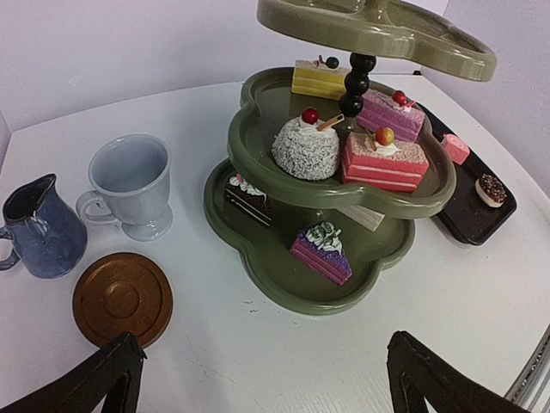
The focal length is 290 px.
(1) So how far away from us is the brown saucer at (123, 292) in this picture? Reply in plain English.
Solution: Depth: 268 millimetres.
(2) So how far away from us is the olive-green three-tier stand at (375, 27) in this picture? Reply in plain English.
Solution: Depth: 130 millimetres.
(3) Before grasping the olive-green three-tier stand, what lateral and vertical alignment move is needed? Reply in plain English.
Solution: Needs 58 millimetres to the right and 116 millimetres up to point at the olive-green three-tier stand.
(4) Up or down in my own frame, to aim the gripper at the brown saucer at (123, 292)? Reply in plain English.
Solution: For pointing at the brown saucer at (123, 292), the required vertical shift in the gripper's own frame is down.
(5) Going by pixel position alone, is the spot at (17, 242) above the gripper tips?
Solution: Yes.
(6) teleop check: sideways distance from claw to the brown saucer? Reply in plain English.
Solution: Roughly 149 millimetres to the left.
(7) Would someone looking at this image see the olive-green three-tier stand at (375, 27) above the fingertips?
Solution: Yes.
